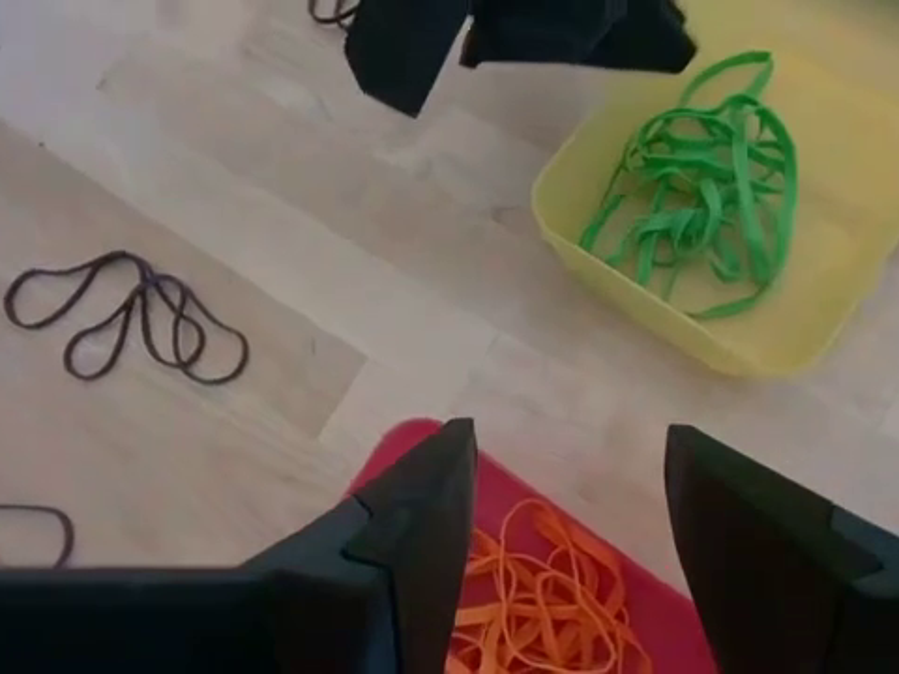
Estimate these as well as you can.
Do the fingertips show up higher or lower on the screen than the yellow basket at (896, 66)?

lower

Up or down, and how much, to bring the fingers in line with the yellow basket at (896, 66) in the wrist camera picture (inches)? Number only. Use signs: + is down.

-3.1

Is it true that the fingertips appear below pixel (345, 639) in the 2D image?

no

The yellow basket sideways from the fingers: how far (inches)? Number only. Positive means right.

+6.8

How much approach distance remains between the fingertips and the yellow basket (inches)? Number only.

8.9

